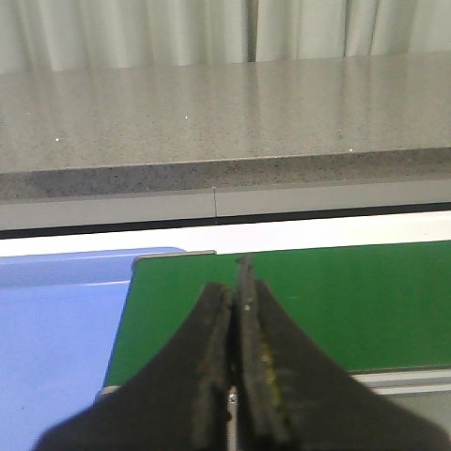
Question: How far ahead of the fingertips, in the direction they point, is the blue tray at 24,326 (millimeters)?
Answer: Close to 289 millimeters.

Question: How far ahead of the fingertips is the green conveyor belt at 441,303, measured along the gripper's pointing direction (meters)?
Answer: The green conveyor belt at 441,303: 0.215 meters.

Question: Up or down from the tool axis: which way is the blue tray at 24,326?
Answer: For pointing at the blue tray at 24,326, the required vertical shift in the gripper frame is down.

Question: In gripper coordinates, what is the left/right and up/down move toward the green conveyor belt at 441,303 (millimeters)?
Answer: Move 165 millimeters to the right and 126 millimeters down.

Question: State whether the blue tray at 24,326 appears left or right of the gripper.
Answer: That's left.

